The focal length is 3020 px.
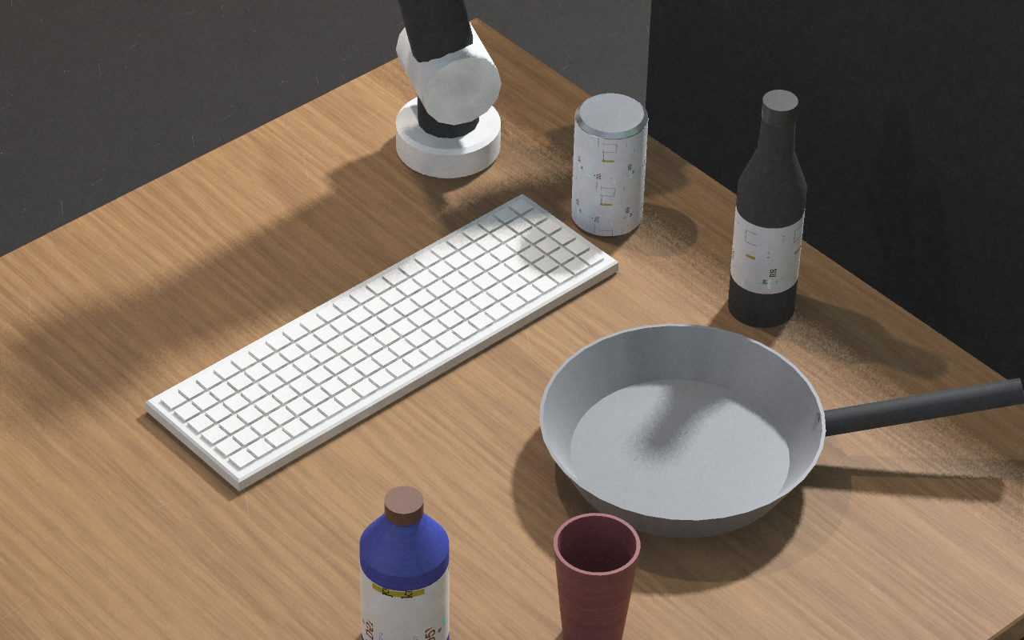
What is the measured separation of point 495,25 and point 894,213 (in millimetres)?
1097

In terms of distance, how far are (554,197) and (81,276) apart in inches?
17.50

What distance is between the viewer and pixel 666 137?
332.9 centimetres

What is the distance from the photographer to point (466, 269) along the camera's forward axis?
271.4 centimetres

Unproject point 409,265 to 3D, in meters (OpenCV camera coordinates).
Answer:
(-0.092, -0.049, 2.717)

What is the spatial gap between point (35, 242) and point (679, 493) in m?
0.658

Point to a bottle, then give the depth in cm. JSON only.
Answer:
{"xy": [769, 221], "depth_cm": 260.5}

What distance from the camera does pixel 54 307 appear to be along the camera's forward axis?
2.692 m

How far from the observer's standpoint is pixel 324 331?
8.686ft

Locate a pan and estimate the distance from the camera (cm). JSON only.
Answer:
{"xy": [706, 426], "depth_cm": 258.4}

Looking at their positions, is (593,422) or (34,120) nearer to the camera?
(593,422)

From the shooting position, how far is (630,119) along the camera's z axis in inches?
106.71

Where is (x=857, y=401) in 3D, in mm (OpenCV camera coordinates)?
(299, 70, 2616)

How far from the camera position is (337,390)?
259.1 centimetres

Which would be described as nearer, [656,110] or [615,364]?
[615,364]

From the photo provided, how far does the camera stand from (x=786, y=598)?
96.05 inches

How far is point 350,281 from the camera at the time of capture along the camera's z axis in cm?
272.5

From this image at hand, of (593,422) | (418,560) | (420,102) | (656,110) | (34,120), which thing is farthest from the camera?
(34,120)

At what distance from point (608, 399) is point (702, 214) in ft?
0.899
